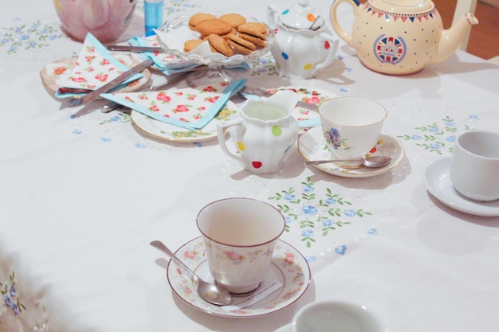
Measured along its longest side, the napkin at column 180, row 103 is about eight inches.
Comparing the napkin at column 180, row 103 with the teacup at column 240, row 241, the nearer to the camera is the teacup.
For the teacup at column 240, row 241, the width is four inches.
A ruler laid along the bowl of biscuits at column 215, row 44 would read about seven inches.
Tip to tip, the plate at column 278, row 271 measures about six inches.
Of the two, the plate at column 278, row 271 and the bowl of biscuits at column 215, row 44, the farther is the bowl of biscuits.
